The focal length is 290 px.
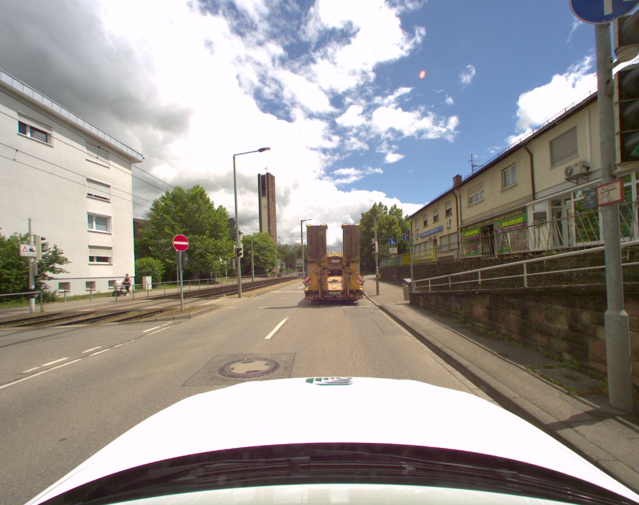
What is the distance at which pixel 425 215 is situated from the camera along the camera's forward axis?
1285 inches

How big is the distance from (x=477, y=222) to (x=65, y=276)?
30122mm

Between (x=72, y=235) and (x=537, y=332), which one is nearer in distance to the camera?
(x=537, y=332)

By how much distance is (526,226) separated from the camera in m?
15.6

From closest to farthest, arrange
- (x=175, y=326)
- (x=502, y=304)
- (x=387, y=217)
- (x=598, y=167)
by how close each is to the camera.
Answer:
(x=598, y=167), (x=502, y=304), (x=175, y=326), (x=387, y=217)

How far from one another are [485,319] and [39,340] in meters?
10.0

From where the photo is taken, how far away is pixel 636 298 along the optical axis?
2.94 meters

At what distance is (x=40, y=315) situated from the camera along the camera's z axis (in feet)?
39.9

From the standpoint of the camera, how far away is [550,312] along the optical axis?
13.4ft

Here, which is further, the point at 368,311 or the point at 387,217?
the point at 387,217

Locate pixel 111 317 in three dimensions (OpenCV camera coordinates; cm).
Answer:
(-811, 251, 1129)

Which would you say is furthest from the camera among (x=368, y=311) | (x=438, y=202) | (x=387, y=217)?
(x=387, y=217)

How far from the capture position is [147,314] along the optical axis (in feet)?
36.6

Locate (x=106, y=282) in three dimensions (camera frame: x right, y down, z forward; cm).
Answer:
(-1762, 245, 2415)

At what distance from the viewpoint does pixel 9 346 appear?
6.25 m

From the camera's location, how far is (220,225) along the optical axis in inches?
1514

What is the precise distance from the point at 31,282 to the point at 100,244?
27.1ft

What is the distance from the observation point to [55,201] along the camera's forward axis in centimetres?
2098

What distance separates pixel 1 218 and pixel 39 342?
17.9 metres

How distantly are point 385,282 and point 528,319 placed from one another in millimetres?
22329

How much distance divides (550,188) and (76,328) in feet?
66.3

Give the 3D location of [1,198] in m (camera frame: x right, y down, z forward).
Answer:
(-19.29, -3.23, 18.13)

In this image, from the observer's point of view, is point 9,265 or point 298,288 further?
point 298,288
